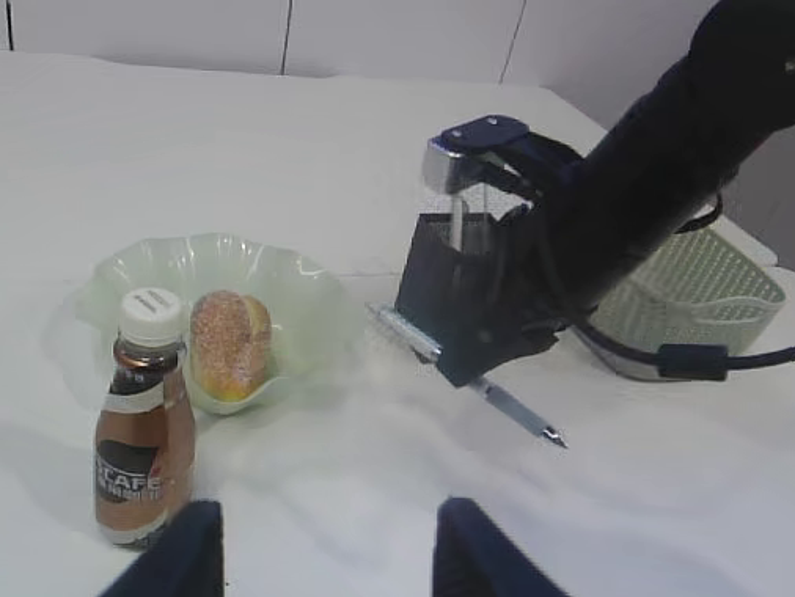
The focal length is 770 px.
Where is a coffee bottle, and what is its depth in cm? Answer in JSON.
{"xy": [145, 439], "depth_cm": 42.0}
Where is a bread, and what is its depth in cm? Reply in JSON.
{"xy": [231, 325], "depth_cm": 56.8}
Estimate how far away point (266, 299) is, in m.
0.682
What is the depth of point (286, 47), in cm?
122.6
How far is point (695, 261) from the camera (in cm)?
78.1
